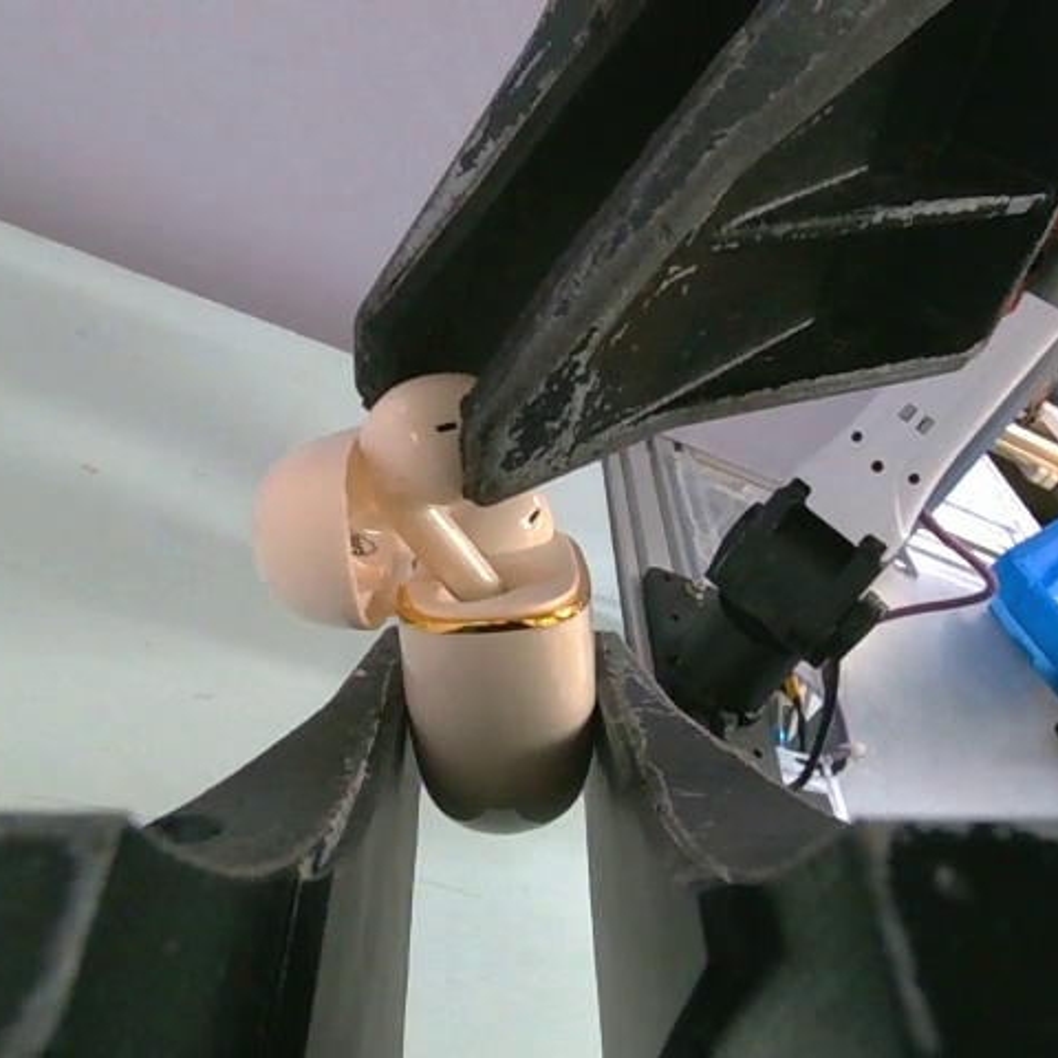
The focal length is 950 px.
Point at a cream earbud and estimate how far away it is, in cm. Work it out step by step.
Pixel: (408, 435)
Edge pixels: (410, 380), (441, 583)
Apparent span = sqrt((441 - 410)^2 + (583 - 380)^2) = 205 px
Real span: about 2.2 cm
Depth = focal length * real span / apparent span = 950 * 2.2 / 205 = 10.2 cm
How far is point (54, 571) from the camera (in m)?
0.450
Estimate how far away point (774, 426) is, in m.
0.840
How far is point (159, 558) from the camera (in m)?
0.485
